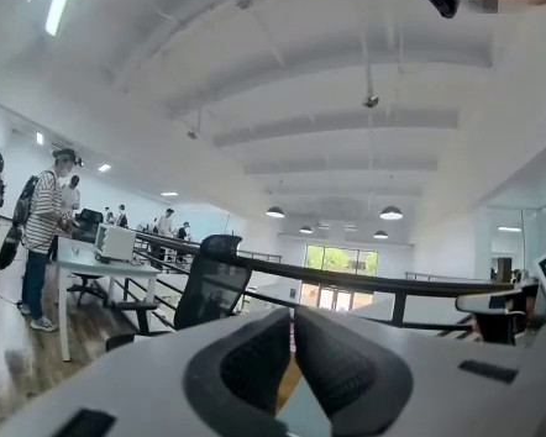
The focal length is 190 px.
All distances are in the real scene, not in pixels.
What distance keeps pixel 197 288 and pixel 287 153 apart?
13.986 ft

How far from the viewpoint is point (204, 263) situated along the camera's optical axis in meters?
1.17

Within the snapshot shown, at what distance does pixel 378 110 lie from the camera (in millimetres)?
2737

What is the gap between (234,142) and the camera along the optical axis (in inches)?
172.16

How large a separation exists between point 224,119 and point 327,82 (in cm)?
229.1

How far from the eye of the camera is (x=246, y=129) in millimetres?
4039

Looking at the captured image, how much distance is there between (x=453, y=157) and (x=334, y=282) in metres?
4.39

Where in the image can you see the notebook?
(306, 411)

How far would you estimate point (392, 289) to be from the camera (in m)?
0.80

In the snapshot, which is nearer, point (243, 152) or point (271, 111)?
point (271, 111)

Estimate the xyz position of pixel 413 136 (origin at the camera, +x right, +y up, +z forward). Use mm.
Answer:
(2753, 1653, 2939)

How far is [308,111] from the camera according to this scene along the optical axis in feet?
10.51

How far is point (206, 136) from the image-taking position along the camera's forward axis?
4.46 m

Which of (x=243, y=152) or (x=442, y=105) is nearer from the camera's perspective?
(x=442, y=105)

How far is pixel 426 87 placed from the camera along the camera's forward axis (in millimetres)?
1941

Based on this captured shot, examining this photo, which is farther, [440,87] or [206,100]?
[206,100]

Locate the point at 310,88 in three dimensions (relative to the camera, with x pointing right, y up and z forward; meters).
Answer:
(0.582, 2.134, 2.635)

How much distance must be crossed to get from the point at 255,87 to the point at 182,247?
2.52 meters
